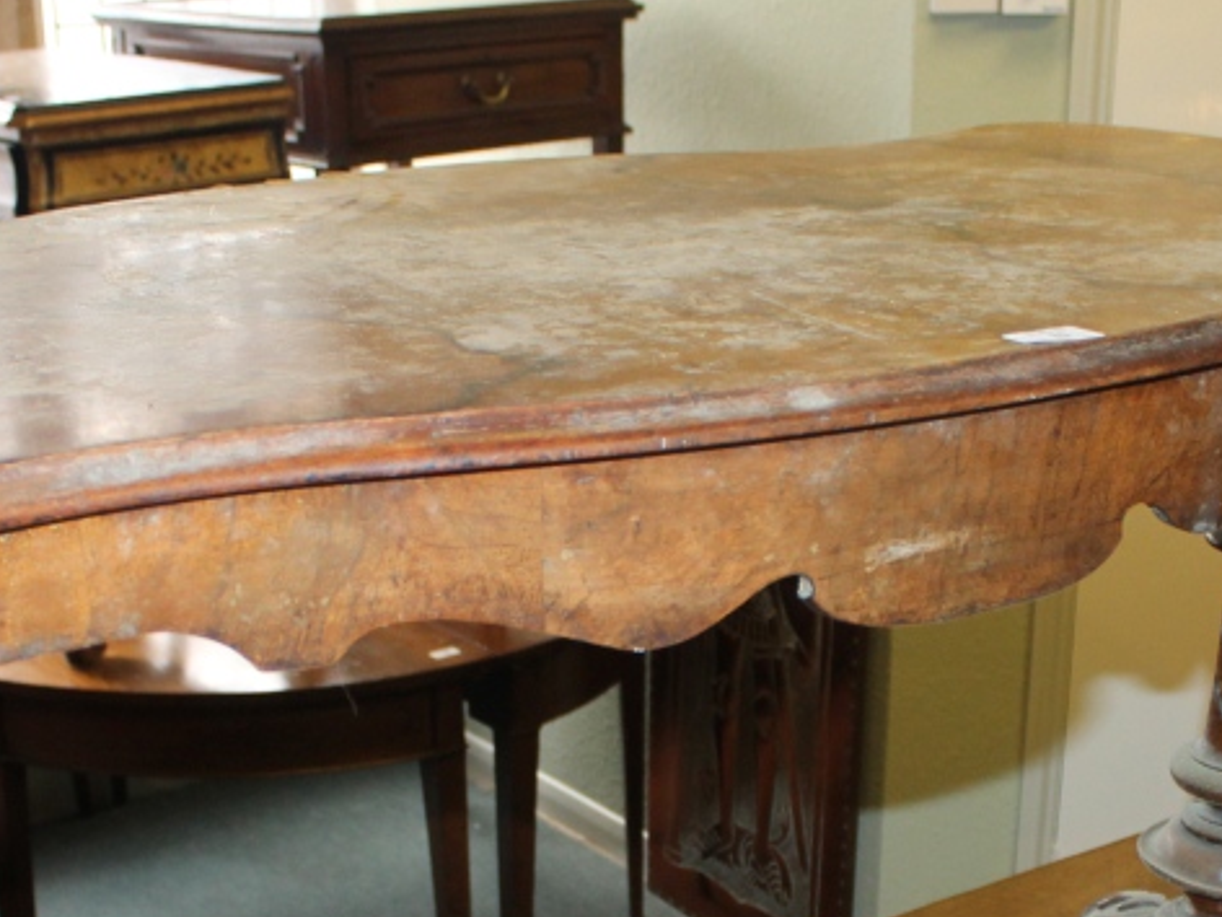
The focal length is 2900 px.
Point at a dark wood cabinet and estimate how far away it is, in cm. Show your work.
Location: (407, 63)
Opposite edges: (94, 16), (625, 89)
Size in the image = sqrt((625 - 94)**2 + (89 - 16)**2) = 536 px
True size ~ 69.9 cm
Depth = focal length * true size / size in the image = 2900 * 69.9 / 536 = 378.2 cm
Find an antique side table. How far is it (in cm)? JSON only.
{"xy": [273, 736], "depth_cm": 319.4}
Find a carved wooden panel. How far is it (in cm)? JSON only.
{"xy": [757, 773], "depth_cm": 389.1}
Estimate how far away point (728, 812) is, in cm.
398.7
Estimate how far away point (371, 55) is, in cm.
371.2
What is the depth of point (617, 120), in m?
3.890
